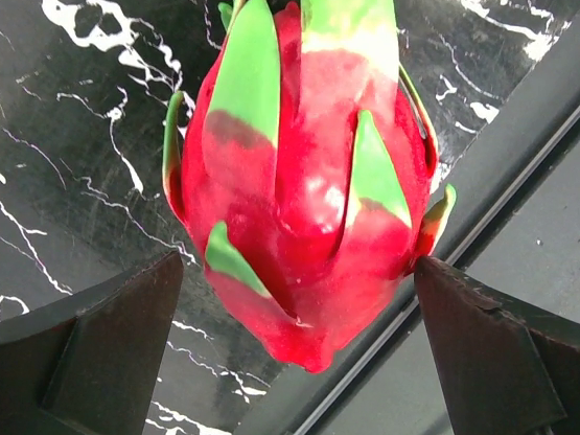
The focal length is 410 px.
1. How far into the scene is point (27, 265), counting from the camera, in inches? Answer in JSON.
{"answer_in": 8.4}
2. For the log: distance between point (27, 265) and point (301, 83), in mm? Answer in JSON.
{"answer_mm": 183}
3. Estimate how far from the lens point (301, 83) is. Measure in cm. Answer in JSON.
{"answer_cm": 11.3}
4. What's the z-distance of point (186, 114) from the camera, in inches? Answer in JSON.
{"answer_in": 7.8}
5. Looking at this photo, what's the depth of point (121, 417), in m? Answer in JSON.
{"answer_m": 0.106}
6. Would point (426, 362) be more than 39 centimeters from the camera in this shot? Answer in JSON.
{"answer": false}
